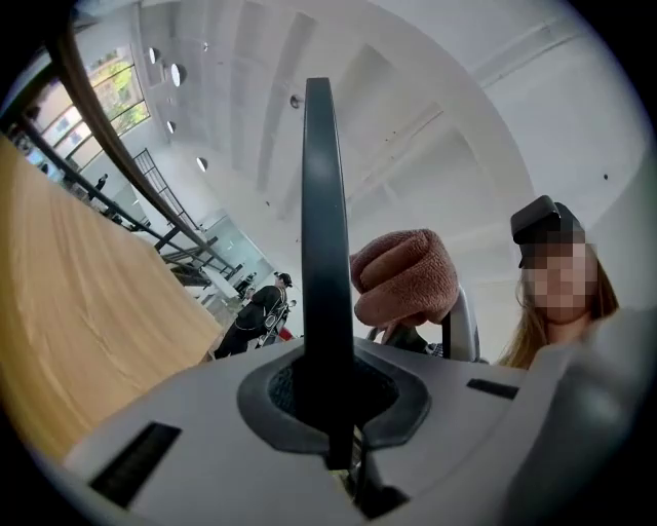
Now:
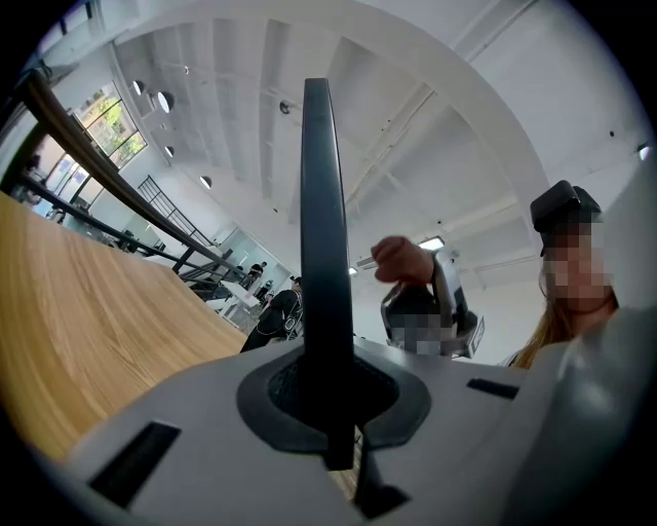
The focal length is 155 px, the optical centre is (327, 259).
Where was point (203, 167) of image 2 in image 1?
[202, 149]
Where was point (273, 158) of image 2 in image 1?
[274, 151]
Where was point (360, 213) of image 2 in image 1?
[352, 218]
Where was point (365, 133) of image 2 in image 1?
[369, 140]
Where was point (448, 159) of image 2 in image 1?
[444, 178]
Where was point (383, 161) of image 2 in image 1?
[382, 171]
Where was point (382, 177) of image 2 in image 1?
[378, 186]
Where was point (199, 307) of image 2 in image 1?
[178, 292]
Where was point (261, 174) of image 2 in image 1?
[259, 165]
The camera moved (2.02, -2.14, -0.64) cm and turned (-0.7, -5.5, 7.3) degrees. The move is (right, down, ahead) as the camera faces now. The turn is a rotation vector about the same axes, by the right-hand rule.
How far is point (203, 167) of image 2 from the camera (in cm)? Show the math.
Match in image 1: (202, 149)
Lens distortion: too large to triangulate
Depth ≈ 508.8 cm
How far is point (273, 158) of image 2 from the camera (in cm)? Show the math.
Match in image 1: (274, 151)
Lens distortion: too large to triangulate
Depth ≈ 377.6 cm
